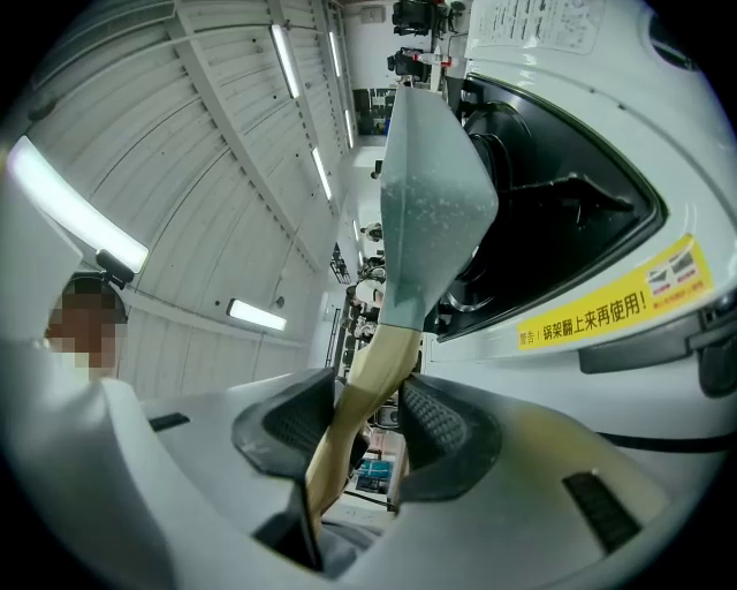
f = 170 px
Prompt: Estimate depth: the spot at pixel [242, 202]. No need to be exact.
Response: about 1.9 meters

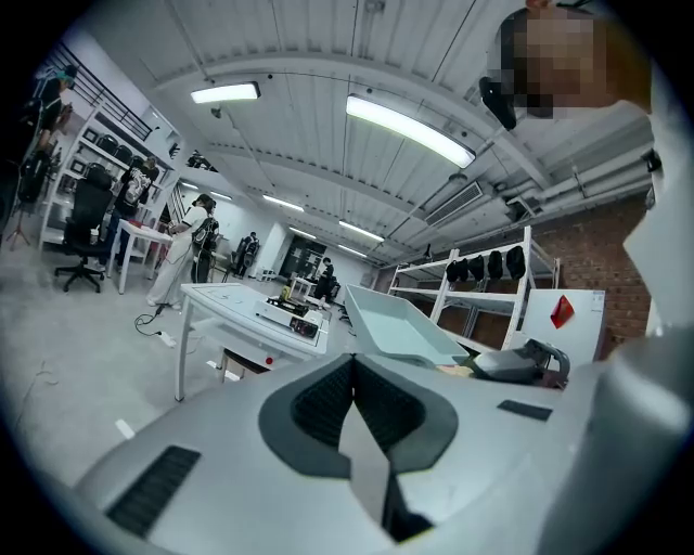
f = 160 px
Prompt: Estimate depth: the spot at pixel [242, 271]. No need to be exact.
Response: about 4.8 meters

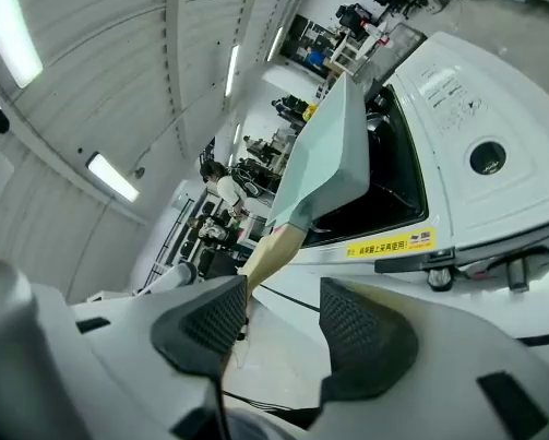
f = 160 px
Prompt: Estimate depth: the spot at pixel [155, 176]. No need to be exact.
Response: about 3.1 meters

